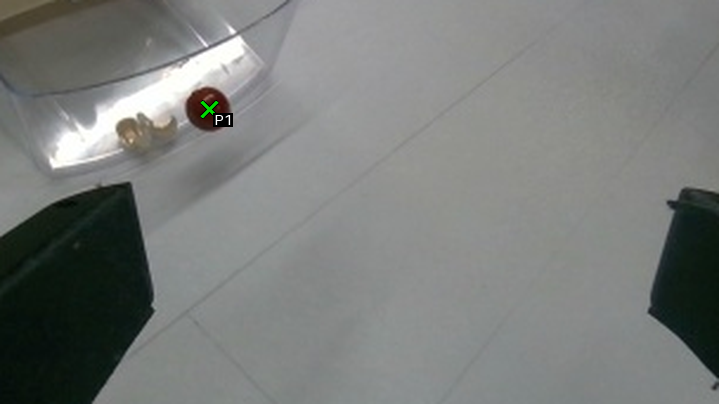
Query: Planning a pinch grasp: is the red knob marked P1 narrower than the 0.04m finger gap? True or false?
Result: True.
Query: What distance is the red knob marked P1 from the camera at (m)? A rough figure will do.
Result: The z-distance from the camera to the red knob marked P1 is 0.20m.
